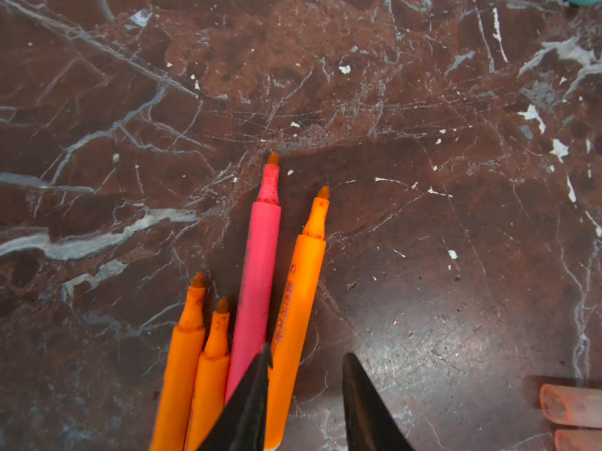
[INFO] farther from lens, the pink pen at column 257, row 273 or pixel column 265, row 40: pixel column 265, row 40
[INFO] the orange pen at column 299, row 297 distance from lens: 4.8 in
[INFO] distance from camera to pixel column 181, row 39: 5.9 in
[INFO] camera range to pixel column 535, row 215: 5.4 in
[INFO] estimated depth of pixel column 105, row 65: 5.8 in
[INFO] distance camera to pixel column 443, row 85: 5.6 in
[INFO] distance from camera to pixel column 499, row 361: 5.1 in
